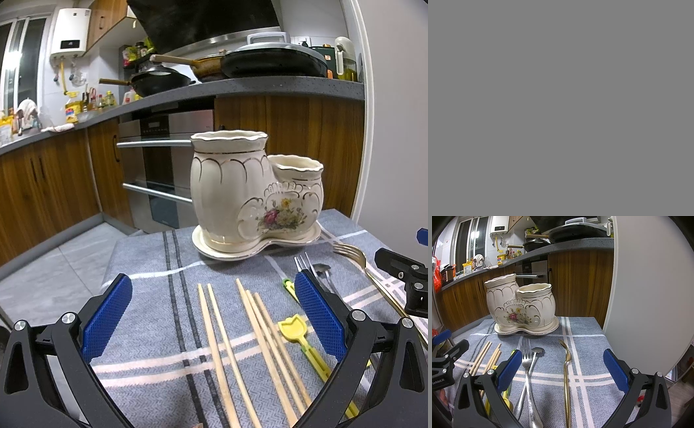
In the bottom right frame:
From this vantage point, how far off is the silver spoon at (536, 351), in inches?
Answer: It's about 7.8 inches away.
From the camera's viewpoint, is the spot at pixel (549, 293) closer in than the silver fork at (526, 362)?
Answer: no
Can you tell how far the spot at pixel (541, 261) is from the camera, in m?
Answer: Estimated at 0.558 metres.
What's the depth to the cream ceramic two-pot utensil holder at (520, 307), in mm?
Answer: The camera is 197 millimetres from the cream ceramic two-pot utensil holder at (520, 307).
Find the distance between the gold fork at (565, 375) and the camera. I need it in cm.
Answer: Around 15.8 centimetres.
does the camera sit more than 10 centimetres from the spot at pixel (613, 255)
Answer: yes
